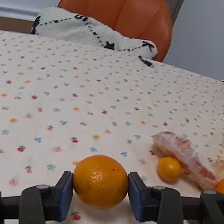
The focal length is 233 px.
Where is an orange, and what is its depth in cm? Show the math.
Location: (100, 181)
Opposite edges: (100, 154), (100, 208)
Span in pixels = 208 − 154 = 54 px
Actual span ≈ 3.5 cm
Depth = focal length × actual span ÷ span in pixels = 233 × 3.5 ÷ 54 = 15.1 cm
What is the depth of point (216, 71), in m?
1.287
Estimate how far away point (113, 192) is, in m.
0.139
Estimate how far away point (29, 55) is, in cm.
36.0
